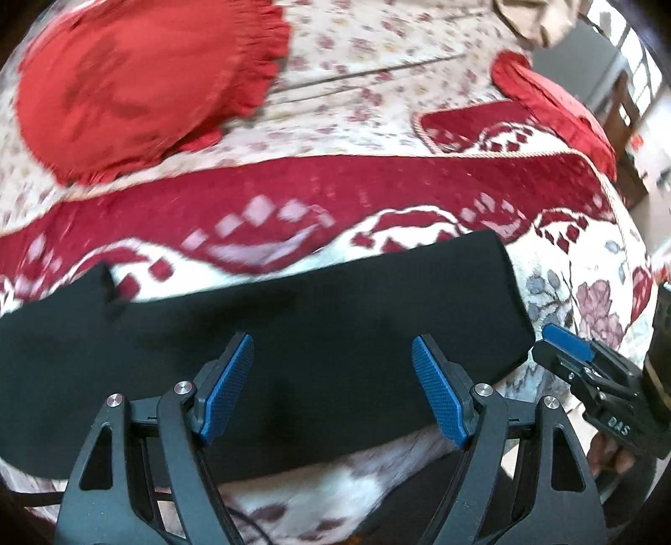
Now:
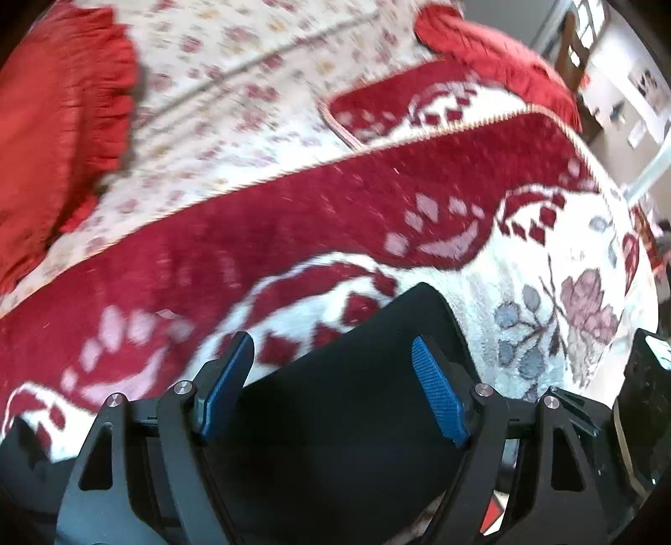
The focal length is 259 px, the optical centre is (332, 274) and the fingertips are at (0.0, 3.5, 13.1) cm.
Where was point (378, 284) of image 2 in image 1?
[458, 230]
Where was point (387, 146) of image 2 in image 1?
[464, 156]
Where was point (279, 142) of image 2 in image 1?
[381, 137]
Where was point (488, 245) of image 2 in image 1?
[526, 235]
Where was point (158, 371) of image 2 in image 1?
[302, 242]
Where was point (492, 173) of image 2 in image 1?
[534, 193]
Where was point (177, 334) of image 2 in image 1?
[324, 221]
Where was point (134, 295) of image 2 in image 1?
[285, 193]
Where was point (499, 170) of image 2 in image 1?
[540, 192]
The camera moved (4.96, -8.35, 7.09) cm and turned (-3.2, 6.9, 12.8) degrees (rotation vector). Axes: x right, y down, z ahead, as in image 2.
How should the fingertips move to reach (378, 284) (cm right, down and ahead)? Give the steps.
Match in image 1: (458, 230)
Lens distortion: too large to triangulate
Estimated depth ≈ 16.5 cm
Right of the camera = (x - centre x) · depth / focal length = (378 - 332) · 16.5 / 259 = 2.9 cm
Down from the camera = (y - centre y) · depth / focal length = (284 - 274) · 16.5 / 259 = 0.6 cm
Offset = (right, down, depth) - fingertips = (2.9, 0.6, 16.5) - (0.0, 3.5, 13.1) = (2.9, -2.9, 3.4) cm
Between the fingers? no
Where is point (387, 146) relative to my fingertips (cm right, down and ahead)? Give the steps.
Match in image 1: (464, 156)
Lens distortion: too large to triangulate
Estimated depth ≈ 23.5 cm
Right of the camera ≈ 5.5 cm
Down from the camera ≈ -12.9 cm
Offset = (right, down, depth) - fingertips = (5.5, -12.9, 23.5) - (0.0, 3.5, 13.1) = (5.5, -16.4, 10.4) cm
Between the fingers? no
